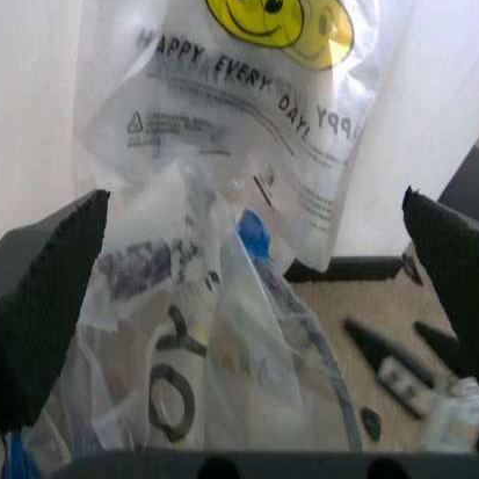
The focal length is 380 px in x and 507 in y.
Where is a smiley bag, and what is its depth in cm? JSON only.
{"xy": [238, 41], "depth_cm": 39.7}
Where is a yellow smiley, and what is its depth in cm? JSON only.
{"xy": [253, 2], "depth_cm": 38.1}
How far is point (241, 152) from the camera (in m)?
0.461
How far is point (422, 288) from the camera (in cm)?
87.2
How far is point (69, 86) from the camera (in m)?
0.402
